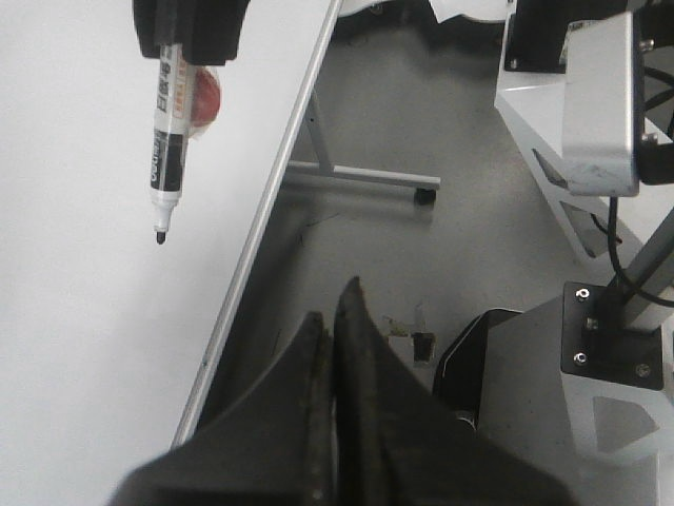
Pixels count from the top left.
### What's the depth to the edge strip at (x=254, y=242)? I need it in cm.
54.7 cm from the camera.

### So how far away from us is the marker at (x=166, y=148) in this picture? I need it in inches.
Maybe 8.8 in.

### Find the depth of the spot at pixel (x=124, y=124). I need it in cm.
46.1 cm.

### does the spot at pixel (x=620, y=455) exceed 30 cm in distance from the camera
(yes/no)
yes

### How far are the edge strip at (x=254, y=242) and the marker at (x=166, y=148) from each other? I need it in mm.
328 mm or so.

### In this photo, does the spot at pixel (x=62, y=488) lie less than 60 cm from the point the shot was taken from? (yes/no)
yes

